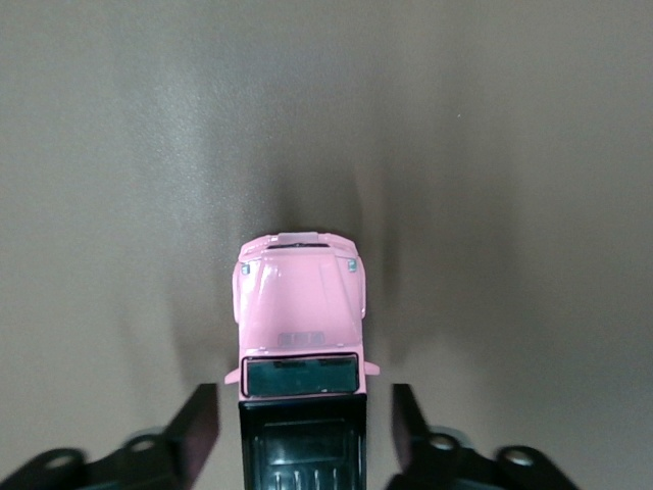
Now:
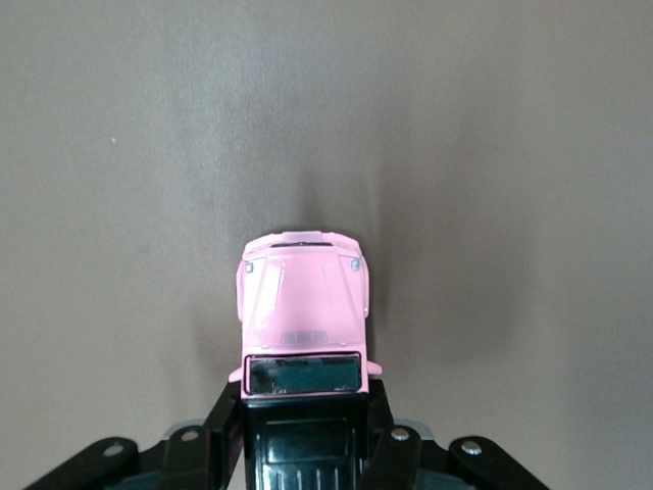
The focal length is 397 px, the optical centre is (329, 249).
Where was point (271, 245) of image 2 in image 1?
moved
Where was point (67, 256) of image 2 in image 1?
out of view
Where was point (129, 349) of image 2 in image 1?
out of view
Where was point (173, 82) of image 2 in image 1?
out of view
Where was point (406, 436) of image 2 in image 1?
on the gripper
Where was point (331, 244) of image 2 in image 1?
moved
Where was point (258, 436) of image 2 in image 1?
moved
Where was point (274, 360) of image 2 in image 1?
moved
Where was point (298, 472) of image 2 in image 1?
moved
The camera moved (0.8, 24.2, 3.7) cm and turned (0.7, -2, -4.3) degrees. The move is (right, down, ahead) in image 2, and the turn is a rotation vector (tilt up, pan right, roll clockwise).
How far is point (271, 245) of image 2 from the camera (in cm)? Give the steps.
Same point in image 1: it moved, so can't triangulate
Estimated depth ≈ 15.1 cm
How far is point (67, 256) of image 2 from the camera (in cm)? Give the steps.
Same point in image 1: out of view, so can't triangulate
Estimated depth ≈ 16.4 cm
